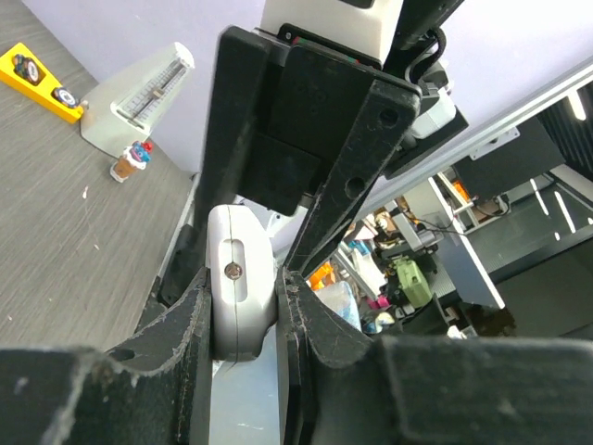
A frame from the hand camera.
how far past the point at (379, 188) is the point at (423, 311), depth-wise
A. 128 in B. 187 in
A
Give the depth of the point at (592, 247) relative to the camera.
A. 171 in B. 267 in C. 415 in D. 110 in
A
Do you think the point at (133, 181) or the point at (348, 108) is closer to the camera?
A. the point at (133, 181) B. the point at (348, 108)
B
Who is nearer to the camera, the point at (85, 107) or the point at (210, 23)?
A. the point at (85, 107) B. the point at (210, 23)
A
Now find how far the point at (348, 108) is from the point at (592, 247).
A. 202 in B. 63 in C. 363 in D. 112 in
A
